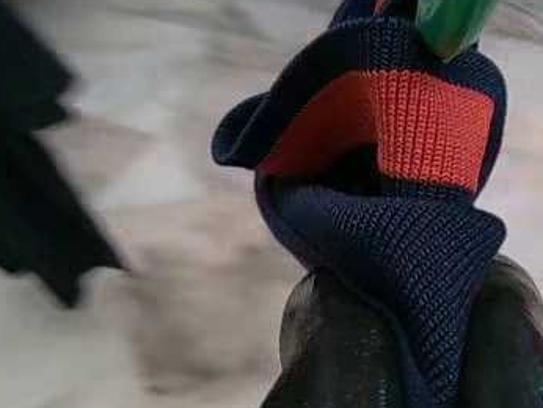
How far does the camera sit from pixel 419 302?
6.4cm

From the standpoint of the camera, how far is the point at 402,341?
2.50 inches

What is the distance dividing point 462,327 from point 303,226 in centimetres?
2.8

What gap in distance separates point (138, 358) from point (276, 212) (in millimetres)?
825

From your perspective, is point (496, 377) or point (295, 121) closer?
point (496, 377)

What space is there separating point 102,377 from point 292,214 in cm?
84.8

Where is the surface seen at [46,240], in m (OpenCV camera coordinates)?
(-0.256, 0.045, 0.776)

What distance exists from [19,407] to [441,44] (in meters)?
0.925

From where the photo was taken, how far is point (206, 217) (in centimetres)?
98.1

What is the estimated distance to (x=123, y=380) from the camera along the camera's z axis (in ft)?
2.831

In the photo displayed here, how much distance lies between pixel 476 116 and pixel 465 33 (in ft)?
0.035

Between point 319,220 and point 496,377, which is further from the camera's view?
point 319,220

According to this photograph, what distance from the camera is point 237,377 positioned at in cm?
82.9

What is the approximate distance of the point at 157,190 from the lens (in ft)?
3.385

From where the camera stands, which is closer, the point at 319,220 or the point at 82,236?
the point at 319,220

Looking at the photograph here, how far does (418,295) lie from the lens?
0.210 ft

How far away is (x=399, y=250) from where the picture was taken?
0.215ft

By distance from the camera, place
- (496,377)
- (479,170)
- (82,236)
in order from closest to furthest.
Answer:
(496,377)
(479,170)
(82,236)

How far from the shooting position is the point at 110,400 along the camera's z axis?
85.1 centimetres

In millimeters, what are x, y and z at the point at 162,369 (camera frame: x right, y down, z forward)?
(-143, 221, 858)

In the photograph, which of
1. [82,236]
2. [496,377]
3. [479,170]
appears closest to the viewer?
[496,377]

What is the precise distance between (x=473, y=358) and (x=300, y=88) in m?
0.043

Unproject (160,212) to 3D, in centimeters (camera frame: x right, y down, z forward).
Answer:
(-16.5, 1.5, 100.5)
